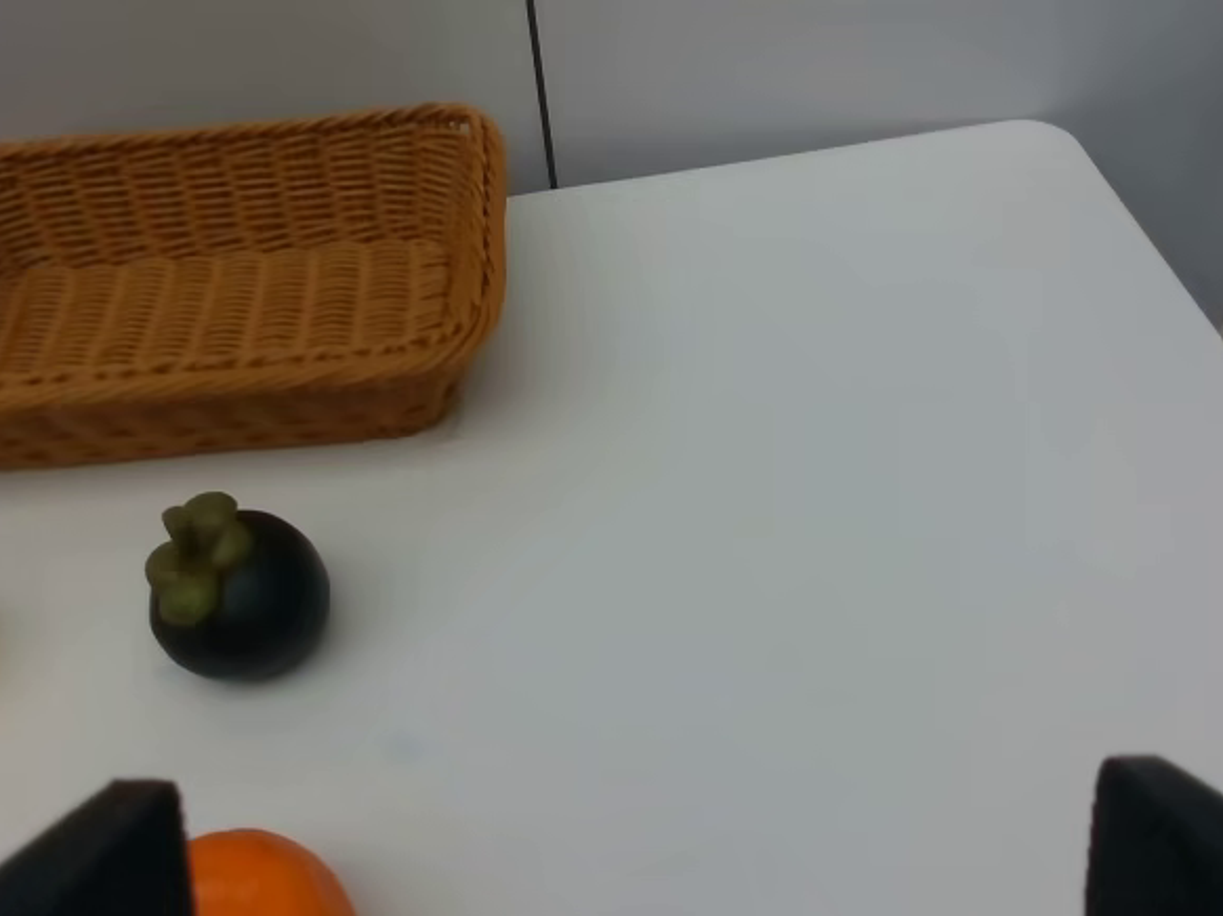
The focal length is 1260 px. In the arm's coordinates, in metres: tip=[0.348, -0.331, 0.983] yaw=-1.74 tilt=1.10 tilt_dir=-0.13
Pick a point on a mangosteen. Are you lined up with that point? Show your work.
Mangosteen: pixel (236, 578)
Where the gripper would land if lowered vertically: below the picture
Offset right in the picture ~ -0.146 m
Offset up in the picture ~ 0.217 m
Picture right, in the arm's axes = (cos(yaw), sin(yaw)) = (cos(-1.74), sin(-1.74)) = (-0.168, -0.986)
Picture up, in the arm's axes = (-sin(yaw), cos(yaw)) = (0.986, -0.168)
Move = offset right * picture right + offset up * picture up = -0.146 * (-0.168, -0.986) + 0.217 * (0.986, -0.168) = (0.238, 0.107) m
Goal = tip + move = (0.348, -0.331) + (0.238, 0.107) = (0.586, -0.224) m
Length of the move = sqrt(0.238**2 + 0.107**2) = 0.261 m
Lined up (within 0.02 m)? 0.261 >= 0.02, so no
